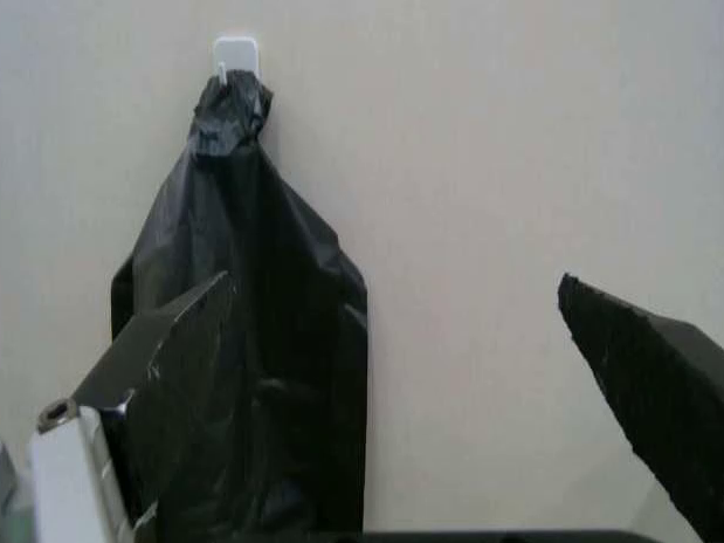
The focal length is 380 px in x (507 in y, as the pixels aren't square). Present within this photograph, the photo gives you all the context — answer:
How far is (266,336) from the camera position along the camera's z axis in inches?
16.55

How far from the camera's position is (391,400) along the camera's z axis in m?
0.44

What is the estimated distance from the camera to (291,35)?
403mm

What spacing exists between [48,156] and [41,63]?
7.9cm

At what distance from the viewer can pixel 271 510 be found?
441mm

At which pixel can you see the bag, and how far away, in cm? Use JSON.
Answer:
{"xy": [275, 345], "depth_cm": 42.1}

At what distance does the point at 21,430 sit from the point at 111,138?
0.34 metres

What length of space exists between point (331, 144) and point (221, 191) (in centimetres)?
12.1

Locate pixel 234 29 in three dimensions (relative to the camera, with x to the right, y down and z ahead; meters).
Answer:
(-0.139, -0.197, 0.409)

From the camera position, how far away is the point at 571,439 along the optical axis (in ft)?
1.39

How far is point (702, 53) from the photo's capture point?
361 millimetres

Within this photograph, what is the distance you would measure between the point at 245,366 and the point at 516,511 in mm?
340

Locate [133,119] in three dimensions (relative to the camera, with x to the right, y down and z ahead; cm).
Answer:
(-26.6, -13.2, 43.2)

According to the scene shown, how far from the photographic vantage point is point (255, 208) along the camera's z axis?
39.5 cm

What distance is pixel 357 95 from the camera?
1.322ft
